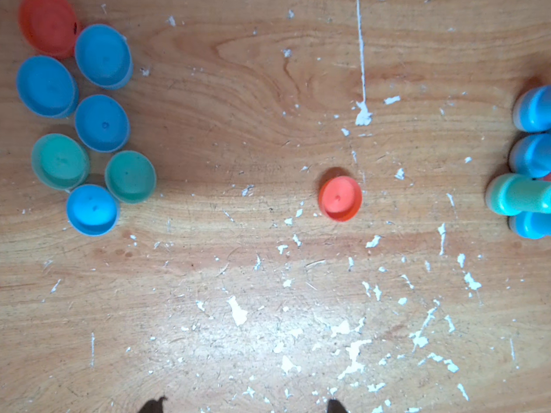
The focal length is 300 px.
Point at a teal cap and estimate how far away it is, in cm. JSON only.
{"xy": [129, 171], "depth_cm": 16.2}
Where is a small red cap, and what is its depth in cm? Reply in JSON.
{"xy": [47, 19], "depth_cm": 14.4}
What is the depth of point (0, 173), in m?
0.157
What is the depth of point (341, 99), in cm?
17.8
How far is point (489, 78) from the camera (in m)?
0.190
